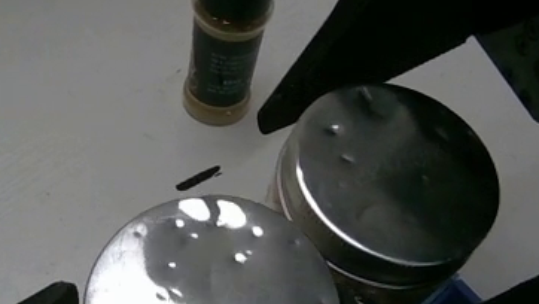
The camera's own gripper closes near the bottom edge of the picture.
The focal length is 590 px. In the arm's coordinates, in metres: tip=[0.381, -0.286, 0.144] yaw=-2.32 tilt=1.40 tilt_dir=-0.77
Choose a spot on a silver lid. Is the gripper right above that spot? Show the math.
Silver lid: pixel (212, 301)
Where the gripper would land: (201, 298)
Offset right in the picture ≈ 0.000 m
Offset up in the picture ≈ -0.009 m
Picture right, in the arm's axes = (cos(yaw), sin(yaw)) = (cos(-2.32), sin(-2.32)) = (-0.681, -0.732)
Picture up, in the arm's axes = (-sin(yaw), cos(yaw)) = (0.732, -0.681)
Move = offset right × picture right + offset up × picture up = 0.000 × (-0.681, -0.732) + (-0.009) × (0.732, -0.681) = (-0.007, 0.006) m
New position = tip + move = (0.381, -0.286) + (-0.007, 0.006) = (0.374, -0.280) m
Length of the move = √((-0.007)² + 0.006²) = 0.009 m
Lined up (within 0.02 m)? 0.009 < 0.02, so yes
